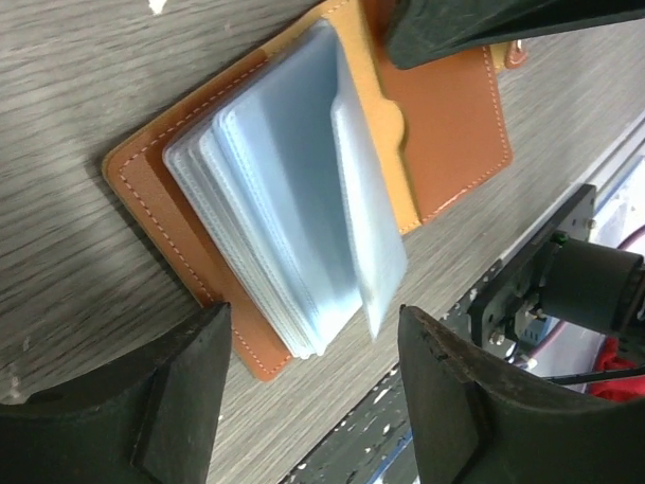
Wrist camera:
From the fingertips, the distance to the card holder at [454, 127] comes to 104 mm.
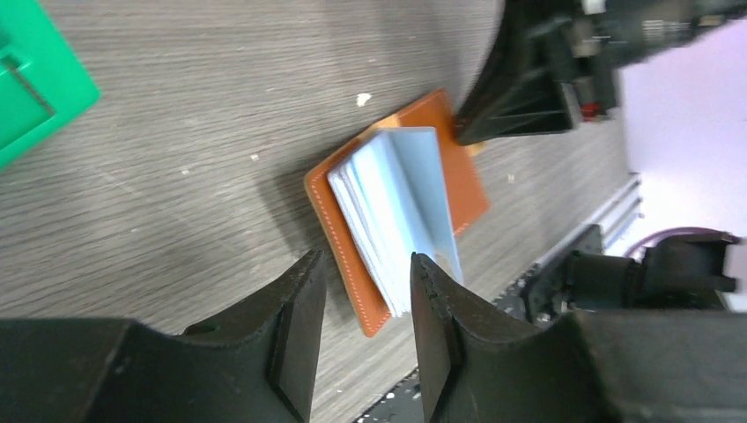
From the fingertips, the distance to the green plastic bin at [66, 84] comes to 113 mm.
